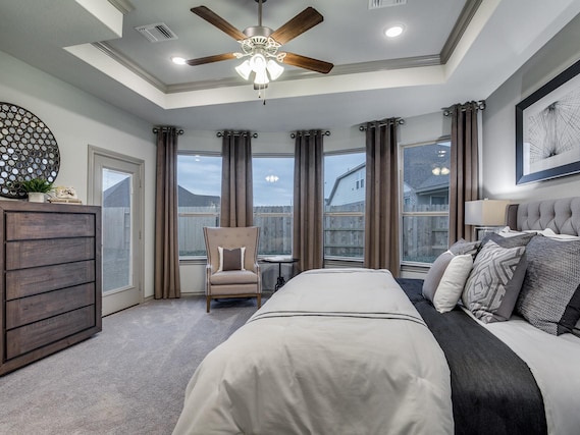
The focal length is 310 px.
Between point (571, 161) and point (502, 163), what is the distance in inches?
42.9

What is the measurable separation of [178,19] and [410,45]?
2178 millimetres

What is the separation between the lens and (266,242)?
17.2ft

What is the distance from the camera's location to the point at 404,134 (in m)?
4.39

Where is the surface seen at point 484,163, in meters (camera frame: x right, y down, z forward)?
(2.31, -0.64, 3.67)

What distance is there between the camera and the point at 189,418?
1.16 meters

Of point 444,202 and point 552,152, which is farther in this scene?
point 444,202

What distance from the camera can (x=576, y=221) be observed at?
6.69 ft

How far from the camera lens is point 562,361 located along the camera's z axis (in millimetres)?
1168

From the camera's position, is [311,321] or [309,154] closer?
[311,321]

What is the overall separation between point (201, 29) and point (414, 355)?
3.03 metres

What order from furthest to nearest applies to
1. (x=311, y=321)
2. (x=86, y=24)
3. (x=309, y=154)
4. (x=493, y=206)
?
(x=309, y=154) → (x=493, y=206) → (x=86, y=24) → (x=311, y=321)

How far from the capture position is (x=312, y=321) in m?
1.45

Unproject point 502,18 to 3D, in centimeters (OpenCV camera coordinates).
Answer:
(153, -144, 224)

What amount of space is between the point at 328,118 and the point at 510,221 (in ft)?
8.37

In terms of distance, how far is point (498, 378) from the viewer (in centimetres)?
112

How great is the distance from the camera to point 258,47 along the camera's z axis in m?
2.34

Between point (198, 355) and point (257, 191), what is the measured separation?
10.0 feet

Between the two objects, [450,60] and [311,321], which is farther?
[450,60]

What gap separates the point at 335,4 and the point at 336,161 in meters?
2.75

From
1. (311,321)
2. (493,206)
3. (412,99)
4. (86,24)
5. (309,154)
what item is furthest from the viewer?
(309,154)

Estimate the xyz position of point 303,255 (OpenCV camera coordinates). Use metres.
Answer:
(0.20, 0.59, 4.82)

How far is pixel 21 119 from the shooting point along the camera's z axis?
2.81 m
